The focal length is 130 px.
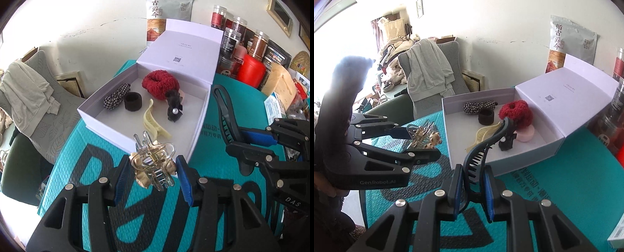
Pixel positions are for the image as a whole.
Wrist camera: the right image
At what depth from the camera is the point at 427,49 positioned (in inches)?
30.43

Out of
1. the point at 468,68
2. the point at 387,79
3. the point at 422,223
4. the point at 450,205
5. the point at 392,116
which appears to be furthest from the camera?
the point at 387,79

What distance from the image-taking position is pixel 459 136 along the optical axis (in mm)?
312

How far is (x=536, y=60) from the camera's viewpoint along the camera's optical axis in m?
0.491

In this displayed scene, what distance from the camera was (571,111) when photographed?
0.226 meters

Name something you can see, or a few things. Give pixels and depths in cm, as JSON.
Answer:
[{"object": "black banana clip", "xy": [486, 144], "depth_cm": 11.8}]

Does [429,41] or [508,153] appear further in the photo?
[429,41]

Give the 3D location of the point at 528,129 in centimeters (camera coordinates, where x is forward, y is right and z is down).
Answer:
(27.2, 13.4, 0.6)

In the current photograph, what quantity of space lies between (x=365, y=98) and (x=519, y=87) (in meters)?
2.790

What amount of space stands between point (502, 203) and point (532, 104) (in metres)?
0.290

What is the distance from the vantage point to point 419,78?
807 millimetres

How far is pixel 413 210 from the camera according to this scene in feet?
0.201

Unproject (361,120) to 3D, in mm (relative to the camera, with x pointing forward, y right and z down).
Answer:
(132, -148, -11)

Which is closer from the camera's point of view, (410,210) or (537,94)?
(410,210)

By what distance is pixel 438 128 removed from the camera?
34.2 centimetres

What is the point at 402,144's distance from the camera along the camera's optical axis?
1.004 feet

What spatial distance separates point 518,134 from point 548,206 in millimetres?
222

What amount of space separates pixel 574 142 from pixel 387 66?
2.595 metres
